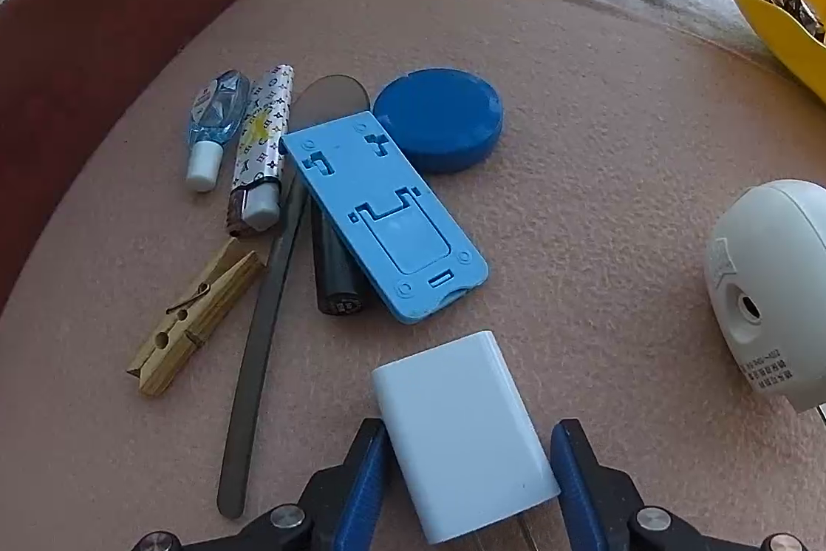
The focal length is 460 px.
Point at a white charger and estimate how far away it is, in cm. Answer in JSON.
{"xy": [464, 440], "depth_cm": 10.7}
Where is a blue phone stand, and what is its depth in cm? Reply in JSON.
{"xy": [386, 214], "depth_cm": 13.7}
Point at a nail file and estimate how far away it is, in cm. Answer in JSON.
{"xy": [264, 340], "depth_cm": 13.3}
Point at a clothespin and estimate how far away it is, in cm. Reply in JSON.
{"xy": [198, 314], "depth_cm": 12.6}
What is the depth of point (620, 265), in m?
0.152
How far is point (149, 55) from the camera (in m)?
0.172
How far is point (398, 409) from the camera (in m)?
0.110
